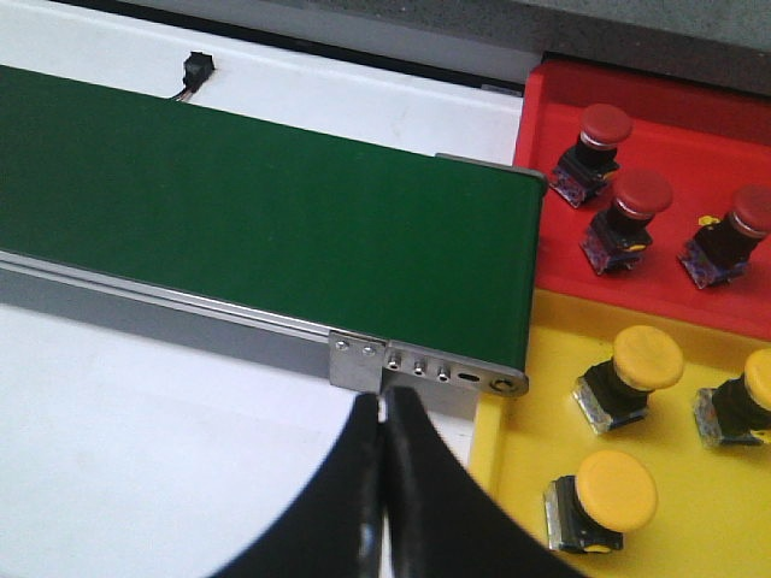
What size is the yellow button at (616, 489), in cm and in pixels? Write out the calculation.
True size ≈ 3.6 cm
Opposite edges: (584, 506), (649, 473)
Size in the image = √((649 - 584)² + (506 - 473)²) = 73 px
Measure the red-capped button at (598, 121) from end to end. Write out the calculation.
True size ≈ 3.5 cm
Opposite edges: (582, 116), (630, 132)
Size in the image = √((630 - 582)² + (132 - 116)²) = 51 px
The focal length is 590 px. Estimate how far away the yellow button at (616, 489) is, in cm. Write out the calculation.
Distance from the camera = focal length · true size / size in the image = 590 · 3.6 / 73 = 29.1 cm
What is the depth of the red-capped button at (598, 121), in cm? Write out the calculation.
Distance from the camera = focal length · true size / size in the image = 590 · 3.5 / 51 = 40.5 cm
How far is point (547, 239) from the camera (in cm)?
46.3
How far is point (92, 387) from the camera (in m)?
0.376
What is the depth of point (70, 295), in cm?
41.2
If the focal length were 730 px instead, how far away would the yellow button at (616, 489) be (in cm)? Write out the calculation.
Distance from the camera = focal length · true size / size in the image = 730 · 3.6 / 73 = 36.0 cm
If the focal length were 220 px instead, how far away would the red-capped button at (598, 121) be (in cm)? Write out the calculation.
Distance from the camera = focal length · true size / size in the image = 220 · 3.5 / 51 = 15.1 cm
